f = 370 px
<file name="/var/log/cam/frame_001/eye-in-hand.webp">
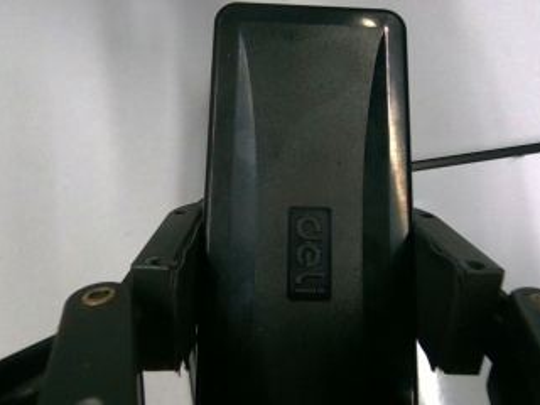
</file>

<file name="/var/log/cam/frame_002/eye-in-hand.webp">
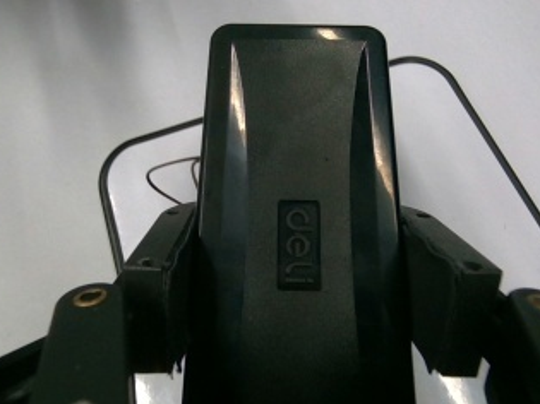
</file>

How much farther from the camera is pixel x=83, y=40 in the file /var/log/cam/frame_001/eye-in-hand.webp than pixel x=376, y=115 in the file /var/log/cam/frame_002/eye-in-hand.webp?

3.4 centimeters

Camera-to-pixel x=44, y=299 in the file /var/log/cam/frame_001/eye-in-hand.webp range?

roughly 10.8 centimeters

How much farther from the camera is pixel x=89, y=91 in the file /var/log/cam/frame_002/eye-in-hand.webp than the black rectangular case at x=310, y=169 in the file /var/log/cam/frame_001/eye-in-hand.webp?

9.0 centimeters

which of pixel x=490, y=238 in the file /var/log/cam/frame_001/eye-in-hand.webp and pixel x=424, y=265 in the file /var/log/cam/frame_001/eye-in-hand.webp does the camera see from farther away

pixel x=490, y=238 in the file /var/log/cam/frame_001/eye-in-hand.webp

